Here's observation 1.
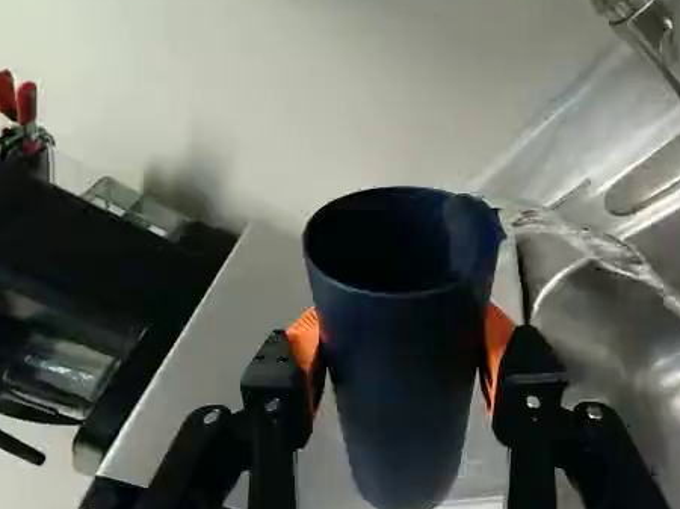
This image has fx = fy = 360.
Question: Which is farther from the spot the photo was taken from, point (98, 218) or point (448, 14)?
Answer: point (98, 218)

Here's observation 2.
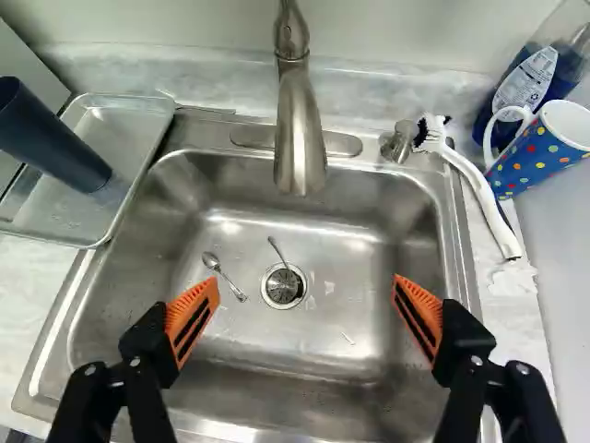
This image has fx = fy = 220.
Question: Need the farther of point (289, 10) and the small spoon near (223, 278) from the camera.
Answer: small spoon near (223, 278)

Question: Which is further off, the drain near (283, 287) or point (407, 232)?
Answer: drain near (283, 287)

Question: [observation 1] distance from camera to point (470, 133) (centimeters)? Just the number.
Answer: 45.3

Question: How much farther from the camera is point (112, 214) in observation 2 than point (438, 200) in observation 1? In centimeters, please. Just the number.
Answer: 19.9

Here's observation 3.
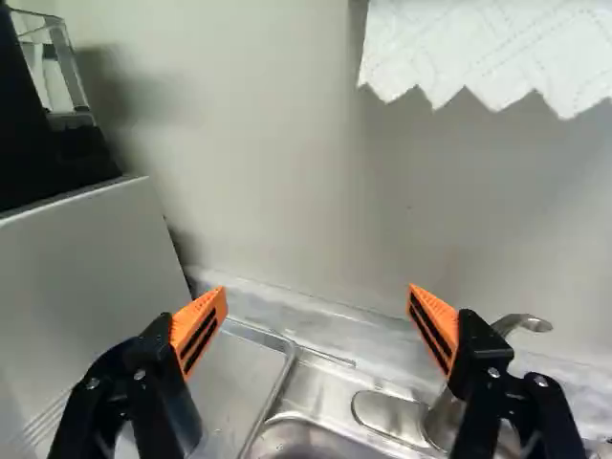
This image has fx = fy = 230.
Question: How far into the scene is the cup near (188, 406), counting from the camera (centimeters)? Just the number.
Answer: 28.6

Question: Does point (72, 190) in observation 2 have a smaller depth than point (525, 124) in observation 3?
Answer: No.

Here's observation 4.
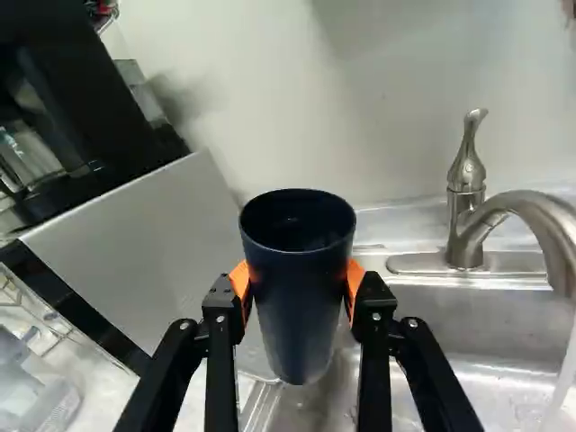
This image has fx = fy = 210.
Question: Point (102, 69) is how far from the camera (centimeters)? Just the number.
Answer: 34.7

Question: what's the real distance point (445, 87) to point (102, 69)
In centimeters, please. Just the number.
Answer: 57.2

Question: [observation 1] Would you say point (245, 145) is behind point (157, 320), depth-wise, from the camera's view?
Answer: Yes.

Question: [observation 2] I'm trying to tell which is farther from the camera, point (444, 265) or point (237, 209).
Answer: point (237, 209)

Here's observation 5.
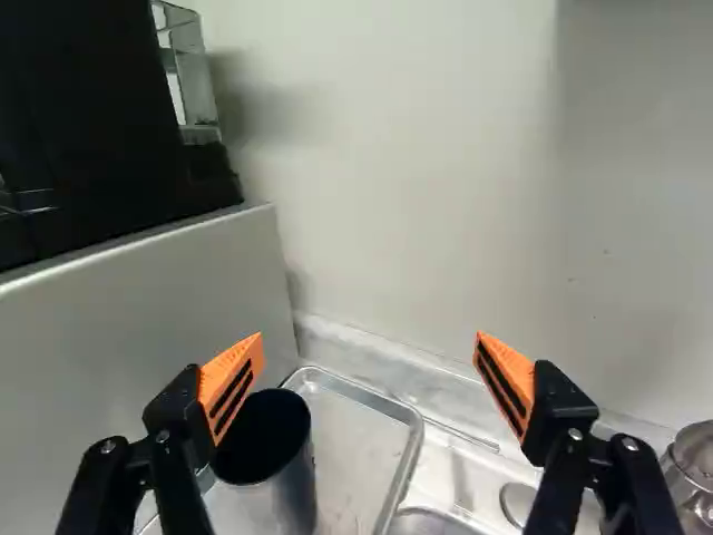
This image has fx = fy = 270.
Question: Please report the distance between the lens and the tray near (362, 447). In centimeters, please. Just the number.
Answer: 38.7

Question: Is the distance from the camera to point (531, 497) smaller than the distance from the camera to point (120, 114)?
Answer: No.

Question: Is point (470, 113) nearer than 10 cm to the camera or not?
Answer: No.

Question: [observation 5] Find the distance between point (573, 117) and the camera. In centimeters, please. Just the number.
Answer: 23.8

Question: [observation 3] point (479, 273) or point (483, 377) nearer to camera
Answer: point (483, 377)

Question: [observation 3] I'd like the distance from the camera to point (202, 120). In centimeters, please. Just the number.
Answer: 35.1

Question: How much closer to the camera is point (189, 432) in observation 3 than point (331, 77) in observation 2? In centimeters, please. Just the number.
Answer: 9.9

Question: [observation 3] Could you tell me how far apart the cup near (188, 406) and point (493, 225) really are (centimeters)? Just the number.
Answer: 44.7

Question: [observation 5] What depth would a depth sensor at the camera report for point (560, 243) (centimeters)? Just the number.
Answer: 28.4

